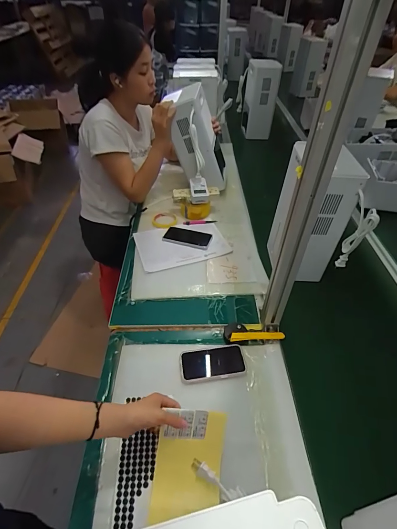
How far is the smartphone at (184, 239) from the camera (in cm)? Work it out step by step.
Edges: (165, 232), (209, 242)
Actual size parallel to the image plane ≈ 15.6 cm
Size in pixels = √((209 − 165)² + (242 − 232)²) = 45 px
Focal length ≈ 300 px
Depth = focal length × actual size ÷ size in pixels = 300 × 15.6 ÷ 45 = 104.0 cm
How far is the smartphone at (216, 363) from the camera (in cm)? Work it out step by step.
Edges: (180, 368), (243, 358)
Actual size parallel to the image plane ≈ 15.0 cm
Size in pixels = √((243 − 180)² + (368 − 358)²) = 64 px
Depth = focal length × actual size ÷ size in pixels = 300 × 15.0 ÷ 64 = 70.3 cm
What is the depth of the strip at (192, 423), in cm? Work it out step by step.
Edges: (160, 428), (205, 432)
Actual size parallel to the image plane ≈ 8.3 cm
Size in pixels = √((205 − 160)² + (432 − 428)²) = 45 px
Depth = focal length × actual size ÷ size in pixels = 300 × 8.3 ÷ 45 = 55.3 cm
